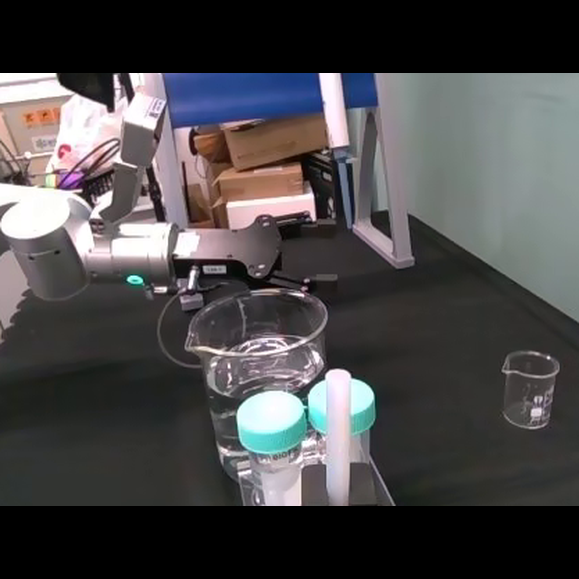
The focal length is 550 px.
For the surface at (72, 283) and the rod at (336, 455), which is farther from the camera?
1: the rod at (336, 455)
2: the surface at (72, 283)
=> 2
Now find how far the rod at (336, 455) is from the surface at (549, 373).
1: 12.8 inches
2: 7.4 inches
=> 1
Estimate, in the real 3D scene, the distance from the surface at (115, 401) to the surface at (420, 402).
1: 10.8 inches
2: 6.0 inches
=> 1
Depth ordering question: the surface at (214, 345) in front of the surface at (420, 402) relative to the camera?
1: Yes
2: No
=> 1
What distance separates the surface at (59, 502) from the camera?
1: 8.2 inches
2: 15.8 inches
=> 2
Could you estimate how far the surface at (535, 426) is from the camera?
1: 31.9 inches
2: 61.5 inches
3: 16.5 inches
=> 3
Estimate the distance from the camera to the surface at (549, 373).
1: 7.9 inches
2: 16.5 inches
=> 2
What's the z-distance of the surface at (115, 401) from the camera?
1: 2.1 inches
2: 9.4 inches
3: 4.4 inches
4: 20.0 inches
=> 4
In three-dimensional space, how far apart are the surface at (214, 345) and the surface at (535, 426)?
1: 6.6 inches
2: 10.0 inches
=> 2
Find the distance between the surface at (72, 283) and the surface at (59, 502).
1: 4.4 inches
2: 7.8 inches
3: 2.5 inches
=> 2
